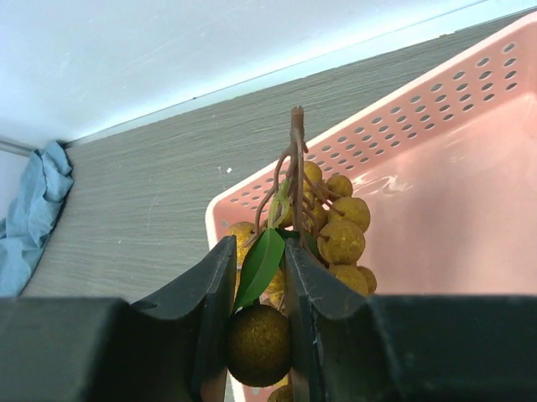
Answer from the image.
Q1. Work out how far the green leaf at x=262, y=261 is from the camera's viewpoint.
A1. 5.0 inches

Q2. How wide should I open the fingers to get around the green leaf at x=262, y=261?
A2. 0.5 inches

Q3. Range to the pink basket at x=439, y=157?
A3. 11.1 inches

